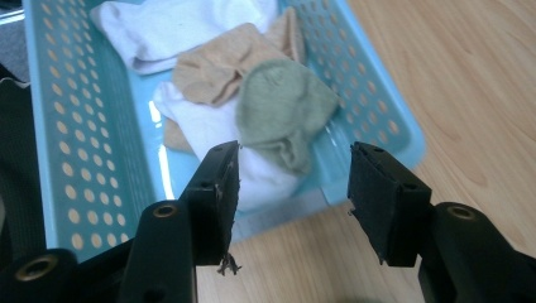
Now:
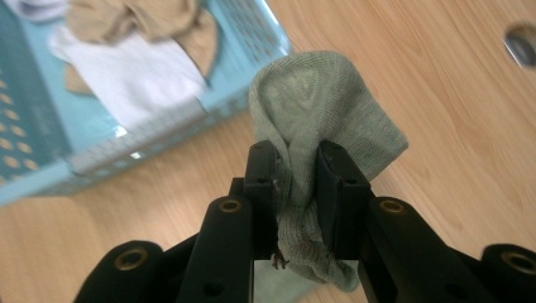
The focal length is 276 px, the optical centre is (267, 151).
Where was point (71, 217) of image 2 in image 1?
hidden
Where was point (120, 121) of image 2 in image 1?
hidden
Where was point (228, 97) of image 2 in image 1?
hidden
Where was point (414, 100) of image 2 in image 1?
[531, 194]
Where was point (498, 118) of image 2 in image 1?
out of view
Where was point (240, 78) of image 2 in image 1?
hidden
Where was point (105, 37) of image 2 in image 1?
[213, 101]
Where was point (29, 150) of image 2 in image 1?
[122, 205]
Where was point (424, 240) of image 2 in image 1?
on the gripper
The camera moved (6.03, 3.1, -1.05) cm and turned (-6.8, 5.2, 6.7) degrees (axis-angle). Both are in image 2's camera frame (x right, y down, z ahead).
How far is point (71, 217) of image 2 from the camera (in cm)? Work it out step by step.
Same point in image 1: hidden, so can't triangulate
Estimated depth ≈ 22.2 cm
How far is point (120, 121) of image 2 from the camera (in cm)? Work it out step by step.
Same point in image 1: hidden, so can't triangulate
Estimated depth ≈ 20.8 cm
